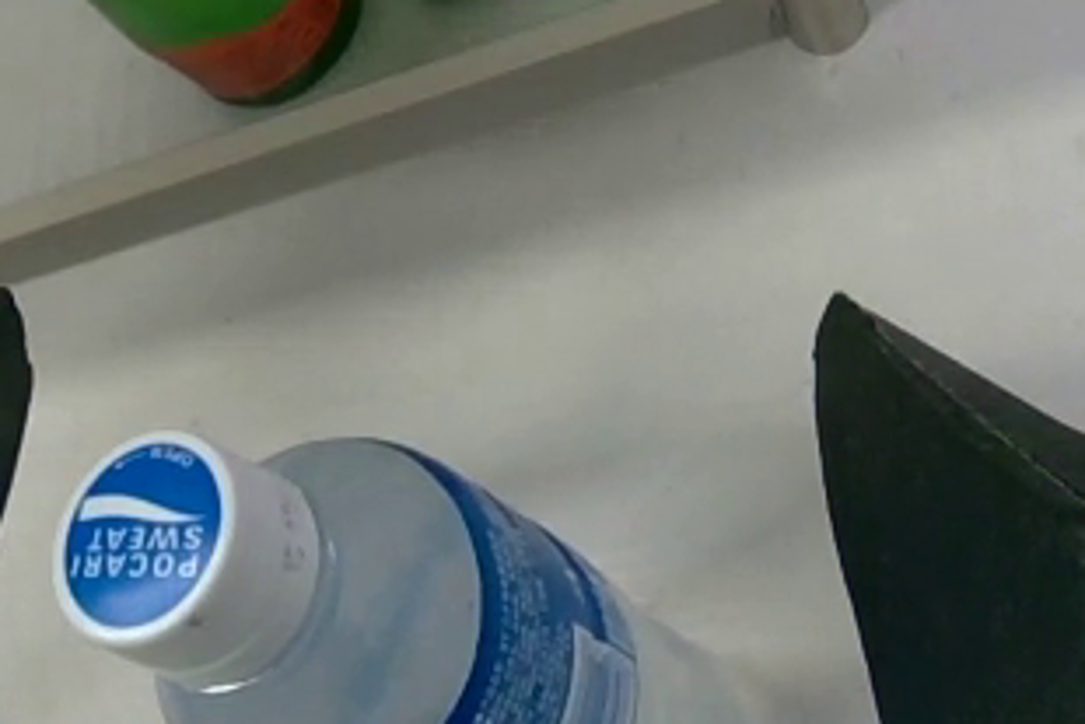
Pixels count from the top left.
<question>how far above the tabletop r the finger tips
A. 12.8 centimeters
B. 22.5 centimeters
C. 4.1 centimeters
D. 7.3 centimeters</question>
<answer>B</answer>
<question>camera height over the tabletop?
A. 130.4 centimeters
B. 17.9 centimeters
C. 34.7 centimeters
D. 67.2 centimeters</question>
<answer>C</answer>
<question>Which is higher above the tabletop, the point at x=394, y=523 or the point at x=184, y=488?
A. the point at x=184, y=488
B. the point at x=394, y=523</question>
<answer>A</answer>
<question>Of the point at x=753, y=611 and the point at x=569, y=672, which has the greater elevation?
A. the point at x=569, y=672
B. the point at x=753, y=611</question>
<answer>A</answer>
